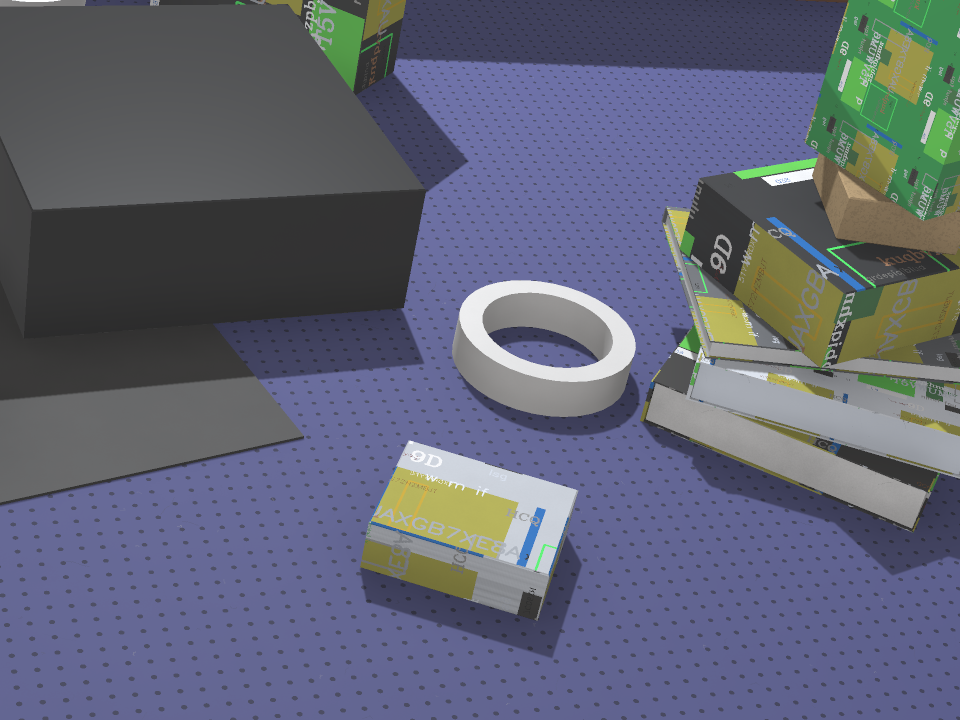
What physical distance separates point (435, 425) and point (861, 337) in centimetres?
23.5

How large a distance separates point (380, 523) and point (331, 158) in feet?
0.869

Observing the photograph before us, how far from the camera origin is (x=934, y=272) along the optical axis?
3.464 ft

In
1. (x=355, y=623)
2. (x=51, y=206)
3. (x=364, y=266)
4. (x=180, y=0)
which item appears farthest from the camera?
(x=180, y=0)

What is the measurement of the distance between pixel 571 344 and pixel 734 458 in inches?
5.01

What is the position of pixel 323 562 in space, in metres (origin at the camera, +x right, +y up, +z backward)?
(-0.076, -0.098, -0.941)

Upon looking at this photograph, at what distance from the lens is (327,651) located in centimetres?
89.0

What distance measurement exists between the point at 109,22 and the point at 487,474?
0.416 m

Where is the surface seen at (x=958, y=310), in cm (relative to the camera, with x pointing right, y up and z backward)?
(26.8, 2.8, -109.0)

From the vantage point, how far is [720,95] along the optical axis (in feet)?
4.828

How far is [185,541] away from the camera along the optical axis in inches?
36.83

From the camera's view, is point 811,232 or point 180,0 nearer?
point 811,232

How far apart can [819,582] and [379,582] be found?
23.2 cm

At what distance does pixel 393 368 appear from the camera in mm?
1089

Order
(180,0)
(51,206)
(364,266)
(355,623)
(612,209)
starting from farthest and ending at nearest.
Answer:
1. (180,0)
2. (612,209)
3. (364,266)
4. (51,206)
5. (355,623)

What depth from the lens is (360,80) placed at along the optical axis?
4.447 ft

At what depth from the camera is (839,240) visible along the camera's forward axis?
1066 mm

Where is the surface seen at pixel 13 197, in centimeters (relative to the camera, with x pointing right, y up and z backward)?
(-24.9, 8.7, -103.7)

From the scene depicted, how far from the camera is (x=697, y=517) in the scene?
40.41 inches

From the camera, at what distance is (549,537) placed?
941 mm

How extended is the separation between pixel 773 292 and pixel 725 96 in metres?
0.439

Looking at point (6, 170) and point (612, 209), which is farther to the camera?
point (612, 209)

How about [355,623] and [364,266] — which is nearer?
[355,623]
